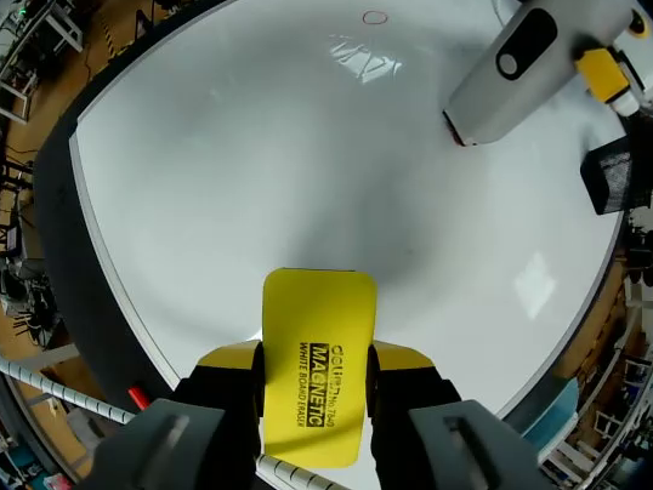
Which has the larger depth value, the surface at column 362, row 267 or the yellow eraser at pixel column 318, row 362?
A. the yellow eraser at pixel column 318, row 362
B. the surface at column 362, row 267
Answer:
B
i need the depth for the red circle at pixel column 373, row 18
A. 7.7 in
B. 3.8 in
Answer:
A
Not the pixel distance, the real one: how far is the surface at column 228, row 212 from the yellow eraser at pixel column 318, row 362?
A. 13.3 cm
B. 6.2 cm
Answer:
A
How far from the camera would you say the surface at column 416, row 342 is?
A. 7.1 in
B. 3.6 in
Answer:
A
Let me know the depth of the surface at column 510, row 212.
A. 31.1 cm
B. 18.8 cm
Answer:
B
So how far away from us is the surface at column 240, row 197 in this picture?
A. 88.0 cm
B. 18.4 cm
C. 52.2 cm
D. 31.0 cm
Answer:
B
